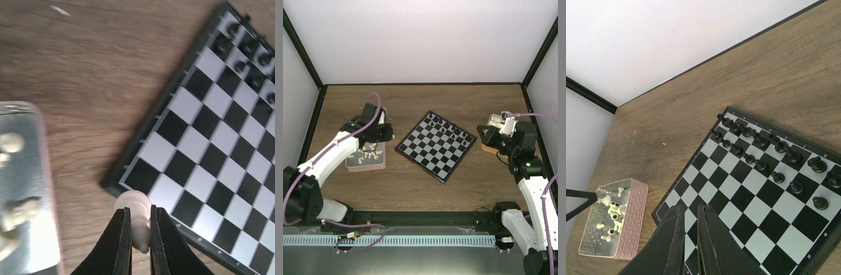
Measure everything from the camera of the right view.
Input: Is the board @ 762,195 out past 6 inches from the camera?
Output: yes
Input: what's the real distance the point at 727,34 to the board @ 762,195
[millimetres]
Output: 431
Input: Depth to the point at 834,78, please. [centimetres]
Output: 36.5
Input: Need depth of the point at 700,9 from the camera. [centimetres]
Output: 53.1
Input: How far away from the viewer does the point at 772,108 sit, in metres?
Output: 0.414
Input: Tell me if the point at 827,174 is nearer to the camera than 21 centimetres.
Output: no
